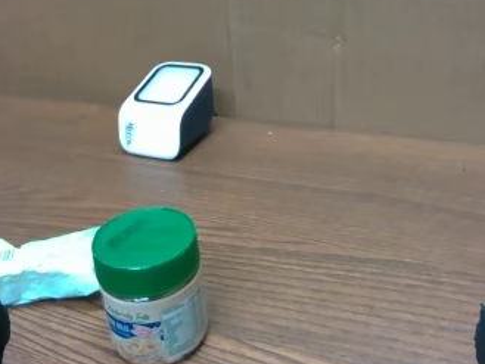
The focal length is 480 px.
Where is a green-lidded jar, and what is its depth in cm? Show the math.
Location: (145, 245)
Opposite edges: (104, 293), (200, 279)
Size in pixels = √((200 − 104)² + (293 − 279)²) = 97 px
True size ≈ 5.8 cm
Depth = focal length × true size / size in pixels = 480 × 5.8 / 97 = 28.7 cm
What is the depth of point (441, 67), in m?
0.57
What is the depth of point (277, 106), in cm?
67.3
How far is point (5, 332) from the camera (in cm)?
9.7
